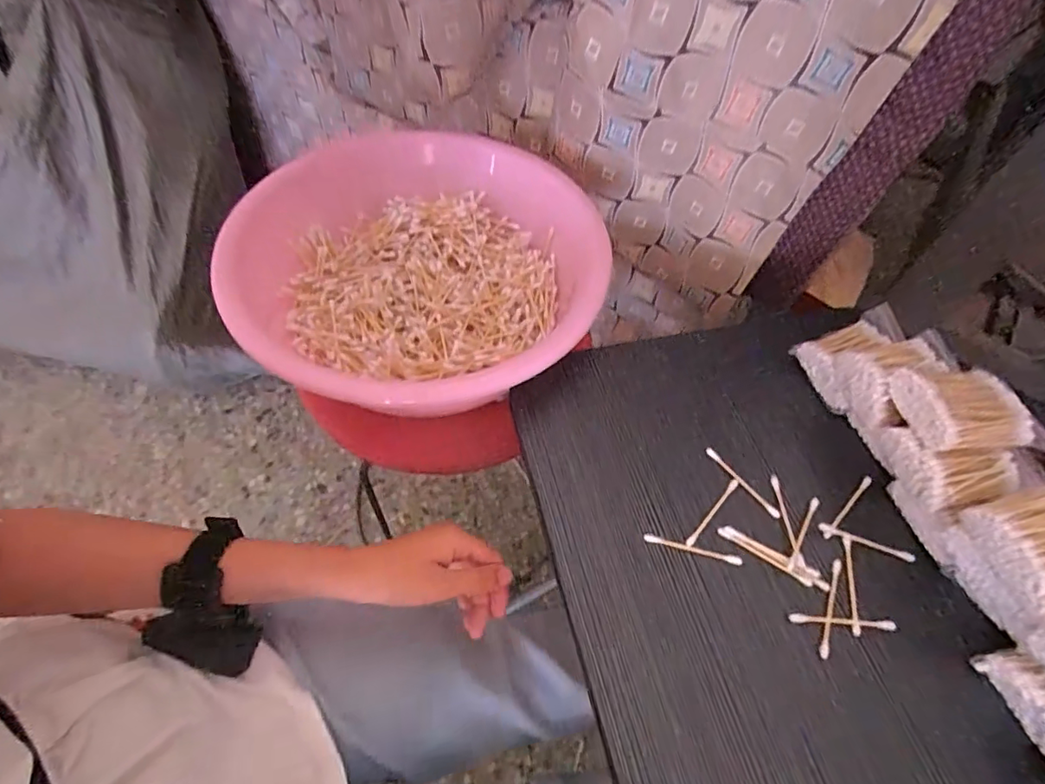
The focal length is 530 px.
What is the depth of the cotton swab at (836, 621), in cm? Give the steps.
Edges: (788, 617), (897, 626)
Physical span: about 7.4 cm
Span in the image = sqrt((897 - 788)^2 + (626 - 617)^2) = 109 px
Depth = focal length * physical span / span in the image = 530 * 7.4 / 109 = 36.0 cm
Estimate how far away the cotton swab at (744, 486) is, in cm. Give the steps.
Edges: (706, 448), (780, 518)
Physical span: about 7.9 cm
Span in the image = sqrt((780 - 706)^2 + (518 - 448)^2) = 102 px
Depth = focal length * physical span / span in the image = 530 * 7.9 / 102 = 41.0 cm
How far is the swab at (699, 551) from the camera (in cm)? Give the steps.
Edges: (643, 537), (743, 562)
Physical span: about 7.4 cm
Span in the image = sqrt((743 - 643)^2 + (562 - 537)^2) = 103 px
Depth = focal length * physical span / span in the image = 530 * 7.4 / 103 = 38.1 cm
